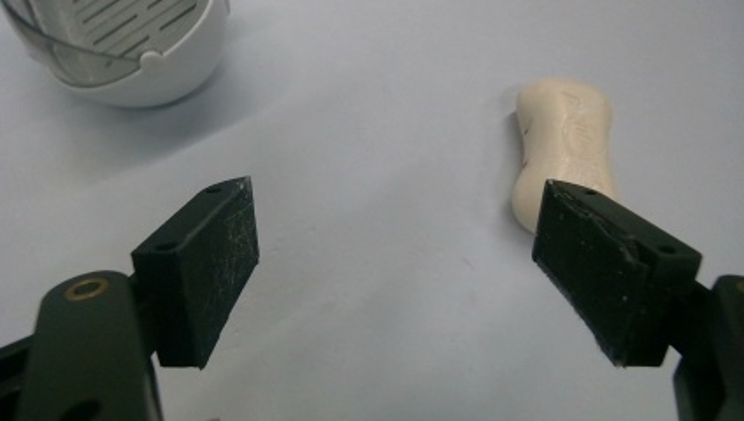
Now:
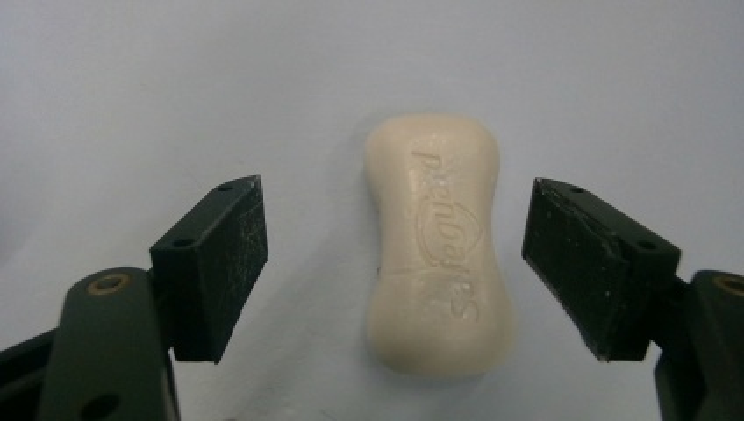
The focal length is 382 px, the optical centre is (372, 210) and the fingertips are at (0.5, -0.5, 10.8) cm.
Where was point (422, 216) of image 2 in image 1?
[567, 128]
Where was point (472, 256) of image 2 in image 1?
[599, 158]
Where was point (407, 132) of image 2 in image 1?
[556, 82]
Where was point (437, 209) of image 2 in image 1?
[577, 126]
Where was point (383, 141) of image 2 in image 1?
[537, 85]
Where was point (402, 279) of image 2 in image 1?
[550, 161]
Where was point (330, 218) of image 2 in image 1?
[482, 139]
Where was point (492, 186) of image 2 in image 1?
[609, 127]
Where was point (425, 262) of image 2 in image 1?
[568, 153]
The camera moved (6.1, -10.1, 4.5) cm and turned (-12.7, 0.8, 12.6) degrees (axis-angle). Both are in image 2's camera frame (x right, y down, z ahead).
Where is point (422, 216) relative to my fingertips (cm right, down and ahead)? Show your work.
In image 1: (567, 128)
Lens distortion: small
Without the rotation = (567, 128) rotated by (12.7, -0.8, -12.6) degrees = (543, -10)
Shift in y = -10 - 216 = -226 px
Pixels from centre = -10 - 210 = -220 px
Depth = (focal length * move down - pixels from centre * move ahead) / shift = (382 * (-10.1) - (-220) * 4.5) / (-226) = (-3858.2 - (-990)) / (-226) = -2868.2 / (-226) = 12.7 cm
Right of the camera = (x - centre x) * depth / focal length = (422 - 372) * 12.7 / 382 = 1.7 cm
Down from the camera = (y - centre y) * depth / focal length = (216 - 210) * 12.7 / 382 = 0.2 cm
From the fingertips = (right, down, depth) - fingertips = (1.7, 0.2, 12.7) - (0.5, -0.5, 10.8) = (1.2, 0.7, 1.9) cm
Between the fingers? no
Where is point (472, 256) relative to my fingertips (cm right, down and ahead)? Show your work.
In image 1: (599, 158)
Lens distortion: small
Without the rotation = (599, 158) rotated by (12.7, -0.8, -12.6) degrees = (581, 17)
Shift in y = 17 - 256 = -239 px
Pixels from centre = 17 - 210 = -193 px
Depth = (focal length * move down - pixels from centre * move ahead) / shift = (382 * (-10.1) - (-193) * 4.5) / (-239) = (-3858.2 - (-868.5)) / (-239) = -2989.7 / (-239) = 12.5 cm
Right of the camera = (x - centre x) * depth / focal length = (472 - 372) * 12.5 / 382 = 3.3 cm
Down from the camera = (y - centre y) * depth / focal length = (256 - 210) * 12.5 / 382 = 1.5 cm
From the fingertips = (right, down, depth) - fingertips = (3.3, 1.5, 12.5) - (0.5, -0.5, 10.8) = (2.8, 2.0, 1.7) cm
Between the fingers? no
